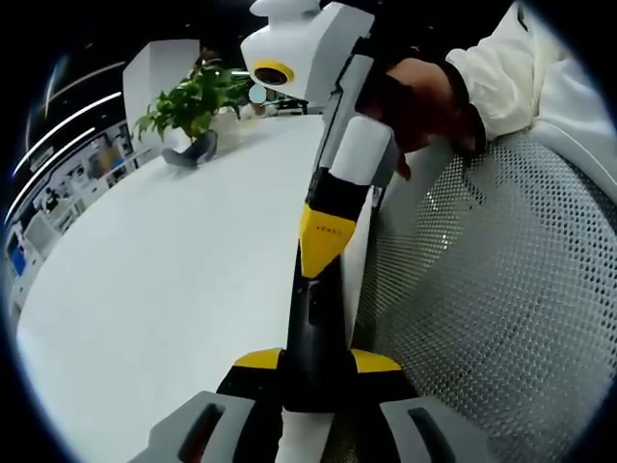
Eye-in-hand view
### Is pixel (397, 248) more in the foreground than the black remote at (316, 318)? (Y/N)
N.

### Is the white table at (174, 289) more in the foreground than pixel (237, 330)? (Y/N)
N.

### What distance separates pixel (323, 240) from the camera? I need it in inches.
4.1 inches.

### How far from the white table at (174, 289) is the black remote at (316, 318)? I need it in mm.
148 millimetres.

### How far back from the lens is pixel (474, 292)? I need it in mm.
85 millimetres.

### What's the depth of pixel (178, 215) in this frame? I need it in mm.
263 millimetres.

